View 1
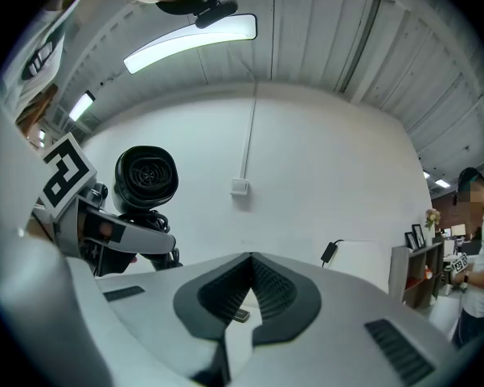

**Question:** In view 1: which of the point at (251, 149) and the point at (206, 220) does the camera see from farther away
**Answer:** the point at (251, 149)

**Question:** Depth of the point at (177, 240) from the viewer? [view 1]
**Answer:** 61.1 centimeters

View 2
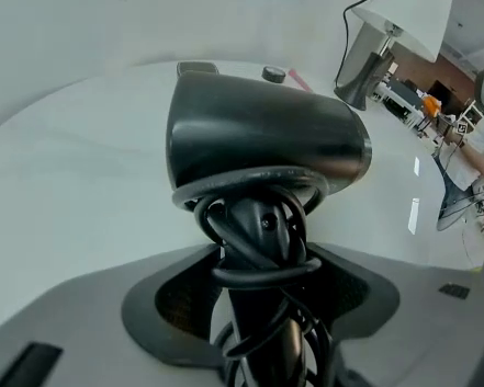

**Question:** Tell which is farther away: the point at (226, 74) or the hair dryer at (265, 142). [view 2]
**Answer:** the point at (226, 74)

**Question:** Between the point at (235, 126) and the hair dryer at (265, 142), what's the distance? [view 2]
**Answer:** 1.9 centimeters

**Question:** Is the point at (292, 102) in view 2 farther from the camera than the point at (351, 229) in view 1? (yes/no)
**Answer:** no

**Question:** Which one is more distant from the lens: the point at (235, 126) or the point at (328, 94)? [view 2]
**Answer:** the point at (328, 94)

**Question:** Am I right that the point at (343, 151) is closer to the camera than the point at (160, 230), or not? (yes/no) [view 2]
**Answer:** yes

